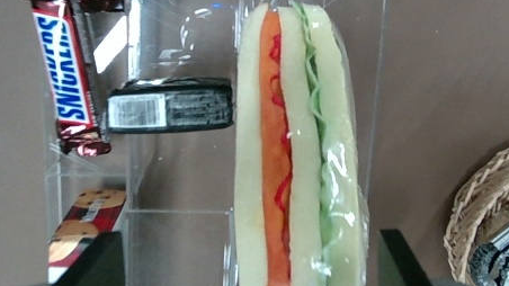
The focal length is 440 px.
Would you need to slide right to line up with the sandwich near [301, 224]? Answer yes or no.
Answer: yes
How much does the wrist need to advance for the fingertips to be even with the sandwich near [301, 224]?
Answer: 0.7 in
